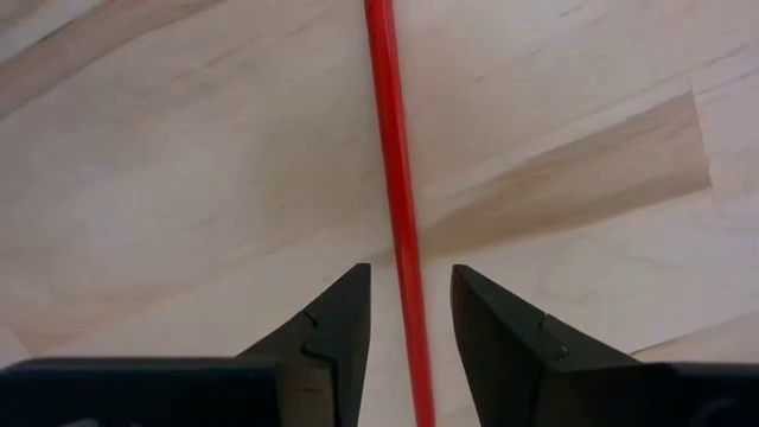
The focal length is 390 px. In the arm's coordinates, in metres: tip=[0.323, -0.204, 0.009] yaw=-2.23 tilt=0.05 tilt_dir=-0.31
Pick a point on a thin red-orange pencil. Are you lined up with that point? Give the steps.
Thin red-orange pencil: pixel (394, 155)
Spot straight below the gripper: (414, 259)
Offset right in the image ≈ -0.007 m
Offset up in the image ≈ 0.034 m
Image right, in the arm's axes = (cos(yaw), sin(yaw)) = (cos(-2.23), sin(-2.23)) = (-0.612, -0.790)
Image up, in the arm's axes = (-sin(yaw), cos(yaw)) = (0.790, -0.612)
Move = offset right × image right + offset up × image up = -0.007 × (-0.612, -0.790) + 0.034 × (0.790, -0.612) = (0.031, -0.015) m
Target = tip + move = (0.323, -0.204) + (0.031, -0.015) = (0.354, -0.219) m
Distance to move = √(0.031² + (-0.015)²) = 0.034 m
Lined up (within 0.02 m)? 0.034 ≥ 0.02, so no
